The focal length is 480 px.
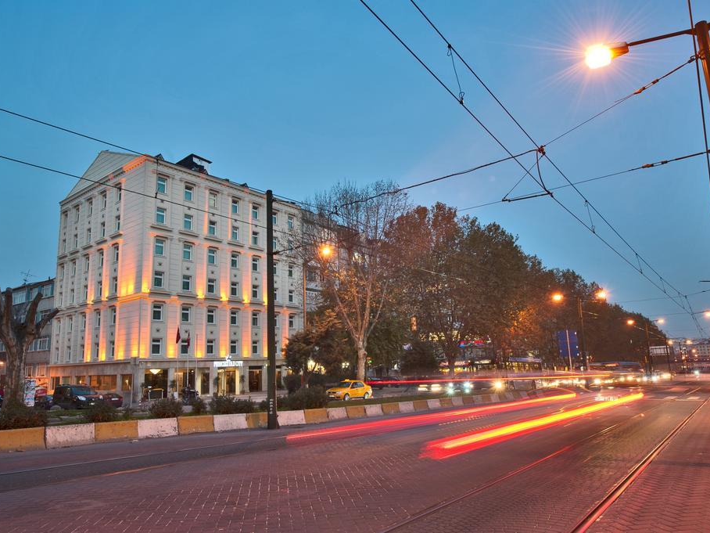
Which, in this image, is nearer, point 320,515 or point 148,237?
point 320,515

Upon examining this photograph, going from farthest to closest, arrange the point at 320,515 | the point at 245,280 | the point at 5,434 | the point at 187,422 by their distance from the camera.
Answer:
the point at 245,280 > the point at 187,422 > the point at 5,434 > the point at 320,515

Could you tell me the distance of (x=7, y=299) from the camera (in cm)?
2044

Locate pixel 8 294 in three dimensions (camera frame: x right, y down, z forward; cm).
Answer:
(-1496, 121, 2026)

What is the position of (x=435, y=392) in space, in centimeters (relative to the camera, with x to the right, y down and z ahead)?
(670, 1046, 4026)

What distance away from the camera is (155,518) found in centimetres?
576

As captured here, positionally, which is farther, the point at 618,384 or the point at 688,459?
the point at 618,384

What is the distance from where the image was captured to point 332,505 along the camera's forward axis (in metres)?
6.41

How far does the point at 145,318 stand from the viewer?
4152cm

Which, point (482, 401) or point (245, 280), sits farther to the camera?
point (245, 280)

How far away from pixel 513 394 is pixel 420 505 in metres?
35.9

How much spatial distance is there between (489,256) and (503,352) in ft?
35.8

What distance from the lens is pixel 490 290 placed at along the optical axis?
41929 mm

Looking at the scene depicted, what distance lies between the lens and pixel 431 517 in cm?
590

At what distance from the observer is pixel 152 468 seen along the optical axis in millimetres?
9228

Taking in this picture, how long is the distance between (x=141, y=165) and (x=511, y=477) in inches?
1727

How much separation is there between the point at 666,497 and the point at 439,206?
32.4 meters

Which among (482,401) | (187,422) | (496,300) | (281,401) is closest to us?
(187,422)

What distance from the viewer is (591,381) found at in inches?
2294

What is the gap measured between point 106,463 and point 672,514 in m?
10.0

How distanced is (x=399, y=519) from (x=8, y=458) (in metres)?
10.5

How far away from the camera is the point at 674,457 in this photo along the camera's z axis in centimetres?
1028

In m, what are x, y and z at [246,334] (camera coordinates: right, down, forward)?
(-11.35, 7.12, 49.98)
